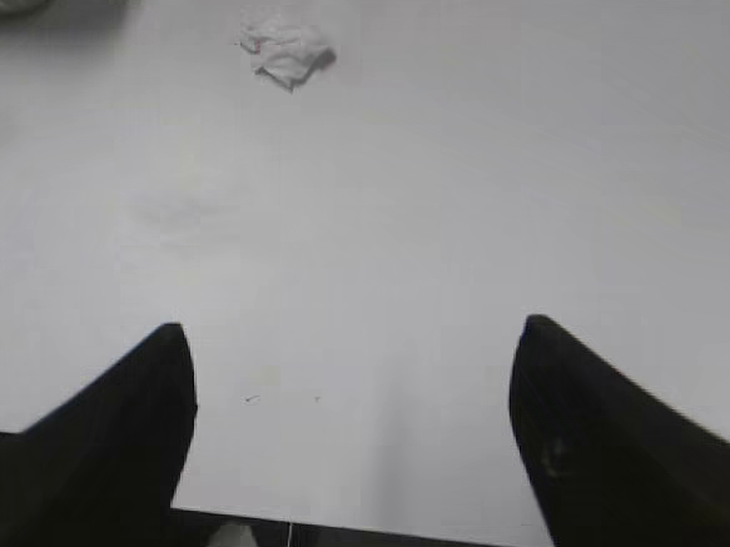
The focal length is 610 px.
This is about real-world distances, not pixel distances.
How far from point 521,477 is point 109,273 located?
21.0cm

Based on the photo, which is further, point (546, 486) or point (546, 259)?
point (546, 259)

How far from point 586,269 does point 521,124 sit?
0.263 feet

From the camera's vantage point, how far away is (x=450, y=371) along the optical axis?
0.939 feet

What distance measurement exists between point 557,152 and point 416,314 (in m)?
0.110

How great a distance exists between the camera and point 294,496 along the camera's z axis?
0.275 m

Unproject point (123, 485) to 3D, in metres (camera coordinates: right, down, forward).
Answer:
(-0.034, 0.030, 0.088)

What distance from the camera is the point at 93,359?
28.5 centimetres

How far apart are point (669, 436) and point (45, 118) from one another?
31.6 centimetres

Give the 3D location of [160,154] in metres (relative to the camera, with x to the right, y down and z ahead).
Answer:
(-0.101, -0.059, 0.304)

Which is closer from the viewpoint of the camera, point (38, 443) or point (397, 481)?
point (38, 443)

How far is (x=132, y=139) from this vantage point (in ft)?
1.000

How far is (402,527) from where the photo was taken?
0.274 meters

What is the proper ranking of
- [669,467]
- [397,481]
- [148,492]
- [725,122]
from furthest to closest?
[725,122]
[397,481]
[148,492]
[669,467]

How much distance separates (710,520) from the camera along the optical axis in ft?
0.206

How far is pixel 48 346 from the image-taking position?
286 millimetres

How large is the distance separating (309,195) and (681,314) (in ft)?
0.609

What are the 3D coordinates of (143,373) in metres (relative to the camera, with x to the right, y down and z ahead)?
(-0.034, 0.015, 0.096)

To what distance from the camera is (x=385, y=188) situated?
303 millimetres

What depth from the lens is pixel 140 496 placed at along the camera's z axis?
9.5 centimetres

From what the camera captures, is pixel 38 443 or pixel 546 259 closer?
pixel 38 443

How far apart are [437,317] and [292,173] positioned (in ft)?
0.329

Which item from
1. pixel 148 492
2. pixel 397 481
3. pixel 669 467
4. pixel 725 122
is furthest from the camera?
pixel 725 122
